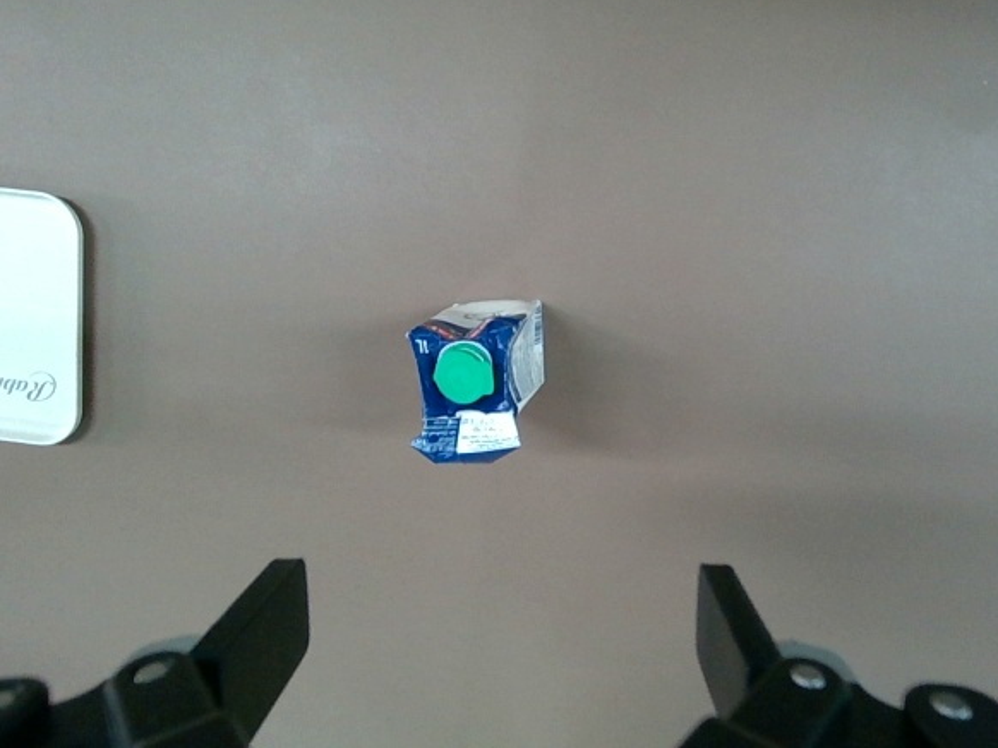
I need to center on the green cap near (463, 374). Shift left or right?
left

Am I supposed to move up or down in my camera frame to point at the green cap near (463, 374)?
up

50cm forward along the gripper axis — would that still leave it short of the green cap near (463, 374)? (yes/no)
no

